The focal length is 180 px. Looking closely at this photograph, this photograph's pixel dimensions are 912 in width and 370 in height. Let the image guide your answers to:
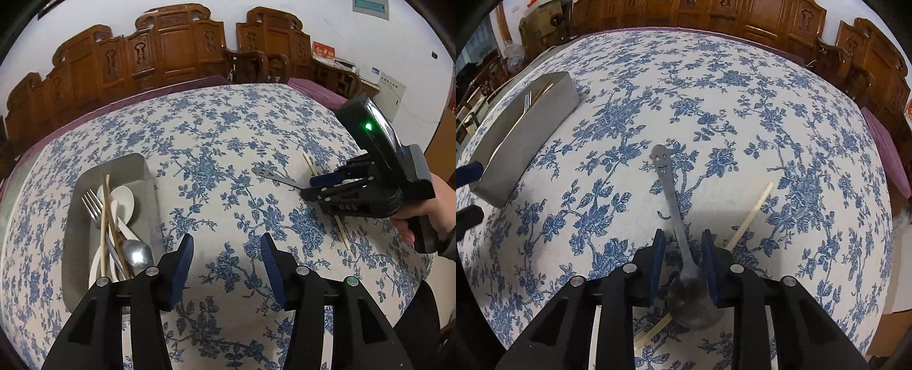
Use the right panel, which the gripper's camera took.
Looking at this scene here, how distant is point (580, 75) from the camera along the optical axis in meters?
0.254

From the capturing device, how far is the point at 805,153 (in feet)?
0.558

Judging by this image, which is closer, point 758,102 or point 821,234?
point 821,234

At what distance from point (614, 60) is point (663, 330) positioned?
0.440 m

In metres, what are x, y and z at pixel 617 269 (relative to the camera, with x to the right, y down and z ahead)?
(-0.031, 0.037, 0.073)

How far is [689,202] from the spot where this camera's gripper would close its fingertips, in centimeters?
3.1

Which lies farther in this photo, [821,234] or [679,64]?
[679,64]

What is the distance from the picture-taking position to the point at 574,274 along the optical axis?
4.49 inches

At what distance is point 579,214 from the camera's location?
13.6 centimetres

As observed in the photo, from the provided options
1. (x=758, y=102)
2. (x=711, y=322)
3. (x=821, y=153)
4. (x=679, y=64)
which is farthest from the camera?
(x=679, y=64)

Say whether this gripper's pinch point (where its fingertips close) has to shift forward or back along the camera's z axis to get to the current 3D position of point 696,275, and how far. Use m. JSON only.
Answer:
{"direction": "back", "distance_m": 0.026}

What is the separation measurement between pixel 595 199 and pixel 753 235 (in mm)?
138

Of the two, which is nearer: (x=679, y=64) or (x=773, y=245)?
(x=773, y=245)

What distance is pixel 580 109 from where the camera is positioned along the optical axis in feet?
0.654

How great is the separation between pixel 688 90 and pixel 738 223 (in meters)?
0.186

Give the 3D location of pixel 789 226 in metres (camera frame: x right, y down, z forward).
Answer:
(0.095, 0.031, 0.134)

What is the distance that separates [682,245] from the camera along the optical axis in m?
0.126

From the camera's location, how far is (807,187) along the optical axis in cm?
15.0

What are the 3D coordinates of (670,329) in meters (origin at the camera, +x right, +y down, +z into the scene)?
(-0.009, 0.102, 0.100)

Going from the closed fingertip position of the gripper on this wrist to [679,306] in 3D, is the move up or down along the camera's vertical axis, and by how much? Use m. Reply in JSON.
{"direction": "down", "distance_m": 0.038}

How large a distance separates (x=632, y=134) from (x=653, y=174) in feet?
0.188

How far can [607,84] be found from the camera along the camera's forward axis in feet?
0.733

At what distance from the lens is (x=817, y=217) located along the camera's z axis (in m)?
0.137

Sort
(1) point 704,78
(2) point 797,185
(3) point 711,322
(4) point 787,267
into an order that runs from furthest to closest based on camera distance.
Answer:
(1) point 704,78
(2) point 797,185
(4) point 787,267
(3) point 711,322

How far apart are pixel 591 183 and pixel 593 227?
0.141 ft

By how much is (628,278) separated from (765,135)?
19.1 centimetres

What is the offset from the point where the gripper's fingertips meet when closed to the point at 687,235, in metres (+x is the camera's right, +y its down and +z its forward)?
(0.002, -0.004, 0.002)
